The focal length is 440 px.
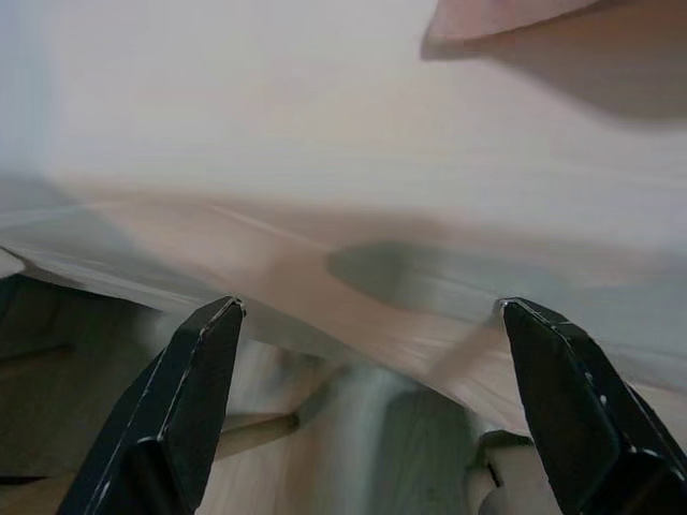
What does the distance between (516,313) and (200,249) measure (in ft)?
0.311

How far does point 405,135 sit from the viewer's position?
9.6 centimetres

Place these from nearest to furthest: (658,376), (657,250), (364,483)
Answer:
(657,250) < (658,376) < (364,483)

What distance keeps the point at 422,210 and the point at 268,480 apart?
501mm

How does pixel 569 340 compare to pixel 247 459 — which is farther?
pixel 247 459

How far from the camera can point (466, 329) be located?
0.402 feet

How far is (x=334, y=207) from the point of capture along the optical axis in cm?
10.3

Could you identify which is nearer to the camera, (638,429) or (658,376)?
(638,429)

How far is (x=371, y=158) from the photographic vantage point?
99mm

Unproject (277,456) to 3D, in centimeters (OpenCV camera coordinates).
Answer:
(-8.3, 23.6, 51.3)

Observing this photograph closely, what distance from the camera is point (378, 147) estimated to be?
0.322 feet

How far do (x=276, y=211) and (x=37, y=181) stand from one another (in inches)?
3.44

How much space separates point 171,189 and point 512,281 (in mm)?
100

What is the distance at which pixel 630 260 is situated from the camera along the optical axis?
0.091 meters

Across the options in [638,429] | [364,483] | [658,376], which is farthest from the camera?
[364,483]

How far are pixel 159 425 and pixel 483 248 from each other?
73mm

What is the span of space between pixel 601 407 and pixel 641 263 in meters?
0.035

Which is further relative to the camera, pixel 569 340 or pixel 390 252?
pixel 390 252

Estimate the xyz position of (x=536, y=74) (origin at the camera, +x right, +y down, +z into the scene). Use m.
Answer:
(0.037, -0.035, 0.084)

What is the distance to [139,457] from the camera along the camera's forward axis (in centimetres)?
6.5

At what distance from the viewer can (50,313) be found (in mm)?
825

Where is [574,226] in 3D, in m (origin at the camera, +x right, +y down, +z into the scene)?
(0.047, -0.006, 0.091)

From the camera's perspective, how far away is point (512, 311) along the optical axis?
0.304 feet
